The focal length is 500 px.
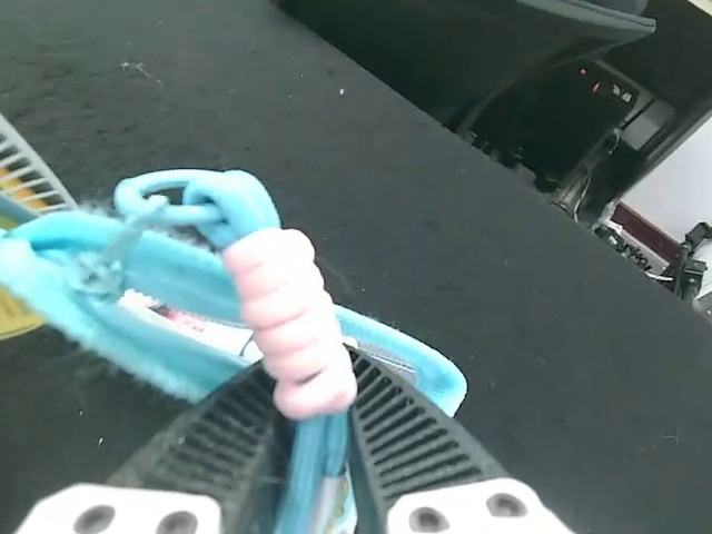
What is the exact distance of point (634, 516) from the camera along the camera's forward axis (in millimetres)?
310

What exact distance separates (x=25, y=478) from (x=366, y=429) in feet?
0.714

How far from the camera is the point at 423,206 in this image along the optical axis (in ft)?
1.344

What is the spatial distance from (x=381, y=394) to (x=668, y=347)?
0.381 meters

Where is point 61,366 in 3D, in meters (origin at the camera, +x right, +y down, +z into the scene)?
(-0.151, 0.056, 0.266)

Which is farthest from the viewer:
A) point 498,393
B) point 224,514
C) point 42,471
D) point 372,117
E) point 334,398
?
point 372,117

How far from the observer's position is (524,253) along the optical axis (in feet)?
1.351

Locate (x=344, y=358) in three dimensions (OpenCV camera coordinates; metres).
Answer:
(-0.001, 0.021, 0.106)

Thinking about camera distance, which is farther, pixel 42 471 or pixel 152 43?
pixel 152 43

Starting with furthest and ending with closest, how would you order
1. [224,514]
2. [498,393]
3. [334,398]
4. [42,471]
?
1. [498,393]
2. [42,471]
3. [334,398]
4. [224,514]

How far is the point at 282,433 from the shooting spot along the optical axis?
101mm

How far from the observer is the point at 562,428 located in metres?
0.331

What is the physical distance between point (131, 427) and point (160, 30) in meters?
0.346

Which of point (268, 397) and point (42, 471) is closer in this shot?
point (268, 397)

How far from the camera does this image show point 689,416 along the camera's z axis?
36.5 centimetres

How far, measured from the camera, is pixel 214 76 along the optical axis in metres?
0.430

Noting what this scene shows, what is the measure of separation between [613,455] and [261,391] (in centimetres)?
31.1

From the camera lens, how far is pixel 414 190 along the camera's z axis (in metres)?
0.418

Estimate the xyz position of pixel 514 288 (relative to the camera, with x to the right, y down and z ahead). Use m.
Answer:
(0.127, 0.022, 0.388)

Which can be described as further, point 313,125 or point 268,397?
point 313,125

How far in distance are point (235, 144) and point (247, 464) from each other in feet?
1.107

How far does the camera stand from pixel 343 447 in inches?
4.10

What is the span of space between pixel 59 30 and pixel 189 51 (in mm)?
102
